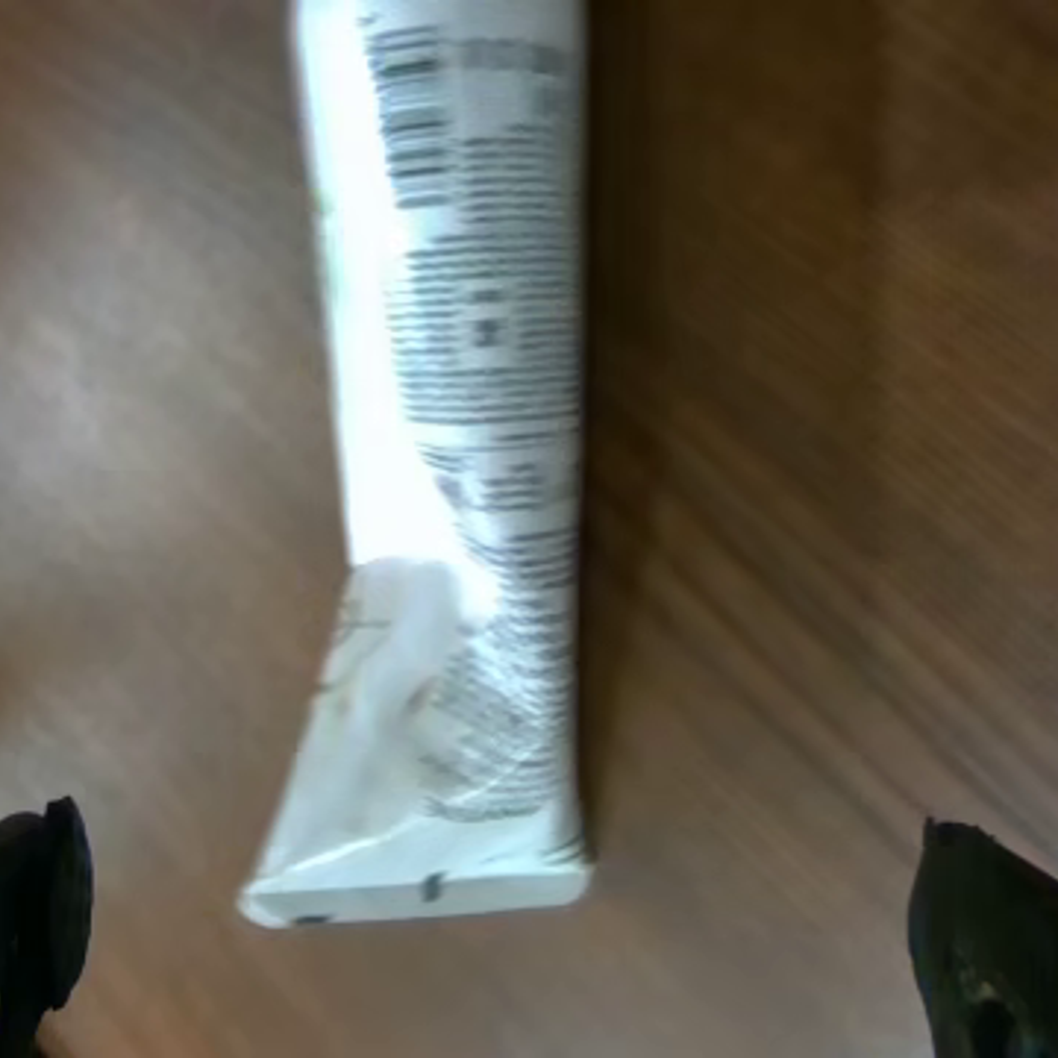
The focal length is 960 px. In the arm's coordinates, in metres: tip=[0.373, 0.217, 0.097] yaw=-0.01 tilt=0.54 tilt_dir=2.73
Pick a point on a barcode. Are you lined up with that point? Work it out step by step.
Barcode: pixel (404, 54)
Spot straight below the gripper: (742, 600)
Offset right in the image ≈ -0.045 m
Offset up in the image ≈ 0.093 m
Image right, in the arm's axes = (cos(yaw), sin(yaw)) = (cos(-0.01), sin(-0.01)) = (1.000, -0.010)
Image up, in the arm's axes = (-sin(yaw), cos(yaw)) = (0.010, 1.000)
Move = offset right × image right + offset up × image up = -0.045 × (1.000, -0.010) + 0.093 × (0.010, 1.000) = (-0.044, 0.093) m
Goal = tip + move = (0.373, 0.217) + (-0.044, 0.093) = (0.329, 0.310) m
Length of the move = √((-0.044)² + 0.093²) = 0.103 m
Lined up (within 0.02 m)? 0.103 ≥ 0.02, so no
